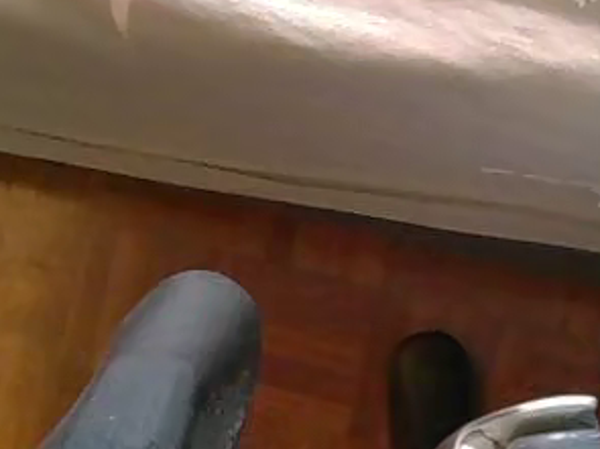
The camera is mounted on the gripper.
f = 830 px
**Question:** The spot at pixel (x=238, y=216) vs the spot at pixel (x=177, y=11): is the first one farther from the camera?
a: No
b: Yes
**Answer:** b

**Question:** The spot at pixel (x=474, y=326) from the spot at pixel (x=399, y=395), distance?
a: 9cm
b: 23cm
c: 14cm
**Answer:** a

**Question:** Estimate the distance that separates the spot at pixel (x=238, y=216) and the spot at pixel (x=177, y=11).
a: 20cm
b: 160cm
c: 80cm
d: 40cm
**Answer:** d

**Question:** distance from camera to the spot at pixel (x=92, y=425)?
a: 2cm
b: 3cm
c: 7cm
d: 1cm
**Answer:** c

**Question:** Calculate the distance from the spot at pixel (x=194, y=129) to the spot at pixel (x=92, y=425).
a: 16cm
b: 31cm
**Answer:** b

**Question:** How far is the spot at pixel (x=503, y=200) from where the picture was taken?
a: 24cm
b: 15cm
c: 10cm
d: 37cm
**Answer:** d

